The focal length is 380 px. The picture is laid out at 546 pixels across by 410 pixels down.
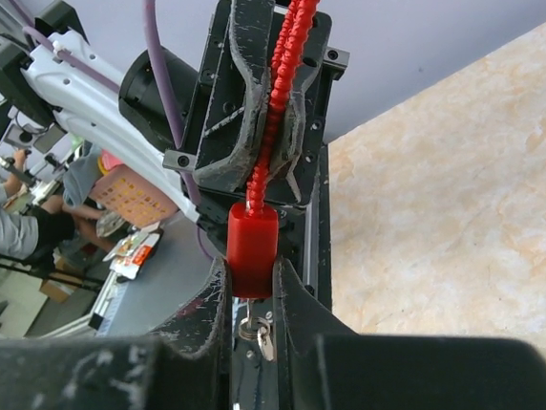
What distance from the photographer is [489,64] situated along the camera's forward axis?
1.731 feet

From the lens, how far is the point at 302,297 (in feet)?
0.327

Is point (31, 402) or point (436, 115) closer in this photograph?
point (31, 402)

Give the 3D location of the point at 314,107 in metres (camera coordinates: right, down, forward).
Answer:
(0.022, -0.051, 0.199)

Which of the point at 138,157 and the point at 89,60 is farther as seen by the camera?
the point at 138,157

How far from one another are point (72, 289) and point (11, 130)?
3349 millimetres

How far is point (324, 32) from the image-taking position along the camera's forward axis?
19.2 centimetres

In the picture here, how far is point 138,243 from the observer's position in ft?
2.692

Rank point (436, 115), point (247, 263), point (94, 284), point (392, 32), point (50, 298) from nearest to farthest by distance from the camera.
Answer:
point (247, 263), point (436, 115), point (392, 32), point (94, 284), point (50, 298)

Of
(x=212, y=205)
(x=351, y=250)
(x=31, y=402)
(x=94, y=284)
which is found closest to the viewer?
(x=31, y=402)

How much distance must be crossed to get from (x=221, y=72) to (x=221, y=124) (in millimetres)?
33

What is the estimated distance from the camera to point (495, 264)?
13.22 inches

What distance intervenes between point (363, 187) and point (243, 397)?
1.015ft

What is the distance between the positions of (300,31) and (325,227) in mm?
427

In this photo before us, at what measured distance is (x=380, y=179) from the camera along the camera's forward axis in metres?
0.516

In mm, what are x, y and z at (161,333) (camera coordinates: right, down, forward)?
(-22, 26, 74)

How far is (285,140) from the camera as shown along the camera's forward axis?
11.1cm

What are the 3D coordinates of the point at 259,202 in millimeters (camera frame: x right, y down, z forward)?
(-5, -1, 133)

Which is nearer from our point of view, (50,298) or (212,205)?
(212,205)

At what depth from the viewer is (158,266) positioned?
76.4 centimetres

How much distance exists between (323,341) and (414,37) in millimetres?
665

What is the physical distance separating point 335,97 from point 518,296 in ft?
1.559

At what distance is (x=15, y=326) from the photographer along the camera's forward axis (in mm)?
3929
